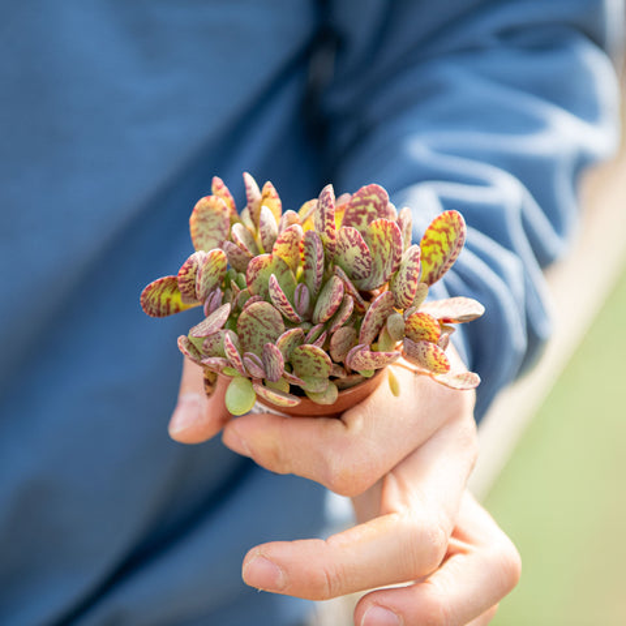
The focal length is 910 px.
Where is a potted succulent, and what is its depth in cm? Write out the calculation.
Position in the image: (313, 296)
Edges: (141, 294), (480, 304)
Size in pixels = √((480 − 141)² + (304 − 294)²) = 339 px
True size ≈ 10.3 cm
Depth = focal length × true size / size in pixels = 910 × 10.3 / 339 = 27.6 cm
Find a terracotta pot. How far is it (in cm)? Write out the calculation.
Position in the image: (330, 408)
Edges: (258, 403), (384, 377)
Size in pixels = √((384 − 258)² + (403 − 377)²) = 129 px
True size ≈ 4.3 cm
Depth = focal length × true size / size in pixels = 910 × 4.3 / 129 = 30.3 cm
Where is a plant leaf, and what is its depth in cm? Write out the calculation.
Position in the image: (441, 245)
Edges: (427, 283), (455, 211)
Size in pixels = √((455 − 427)² + (283 − 211)²) = 77 px
True size ≈ 2.4 cm
Depth = focal length × true size / size in pixels = 910 × 2.4 / 77 = 28.4 cm
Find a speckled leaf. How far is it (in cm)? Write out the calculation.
Position in the image: (326, 221)
Edges: (325, 187), (329, 260)
Size in pixels = √((329 − 325)² + (260 − 187)²) = 73 px
True size ≈ 2.2 cm
Depth = focal length × true size / size in pixels = 910 × 2.2 / 73 = 27.4 cm
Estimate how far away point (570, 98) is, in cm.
42.2
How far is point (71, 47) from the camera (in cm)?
37.0
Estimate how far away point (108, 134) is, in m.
0.380
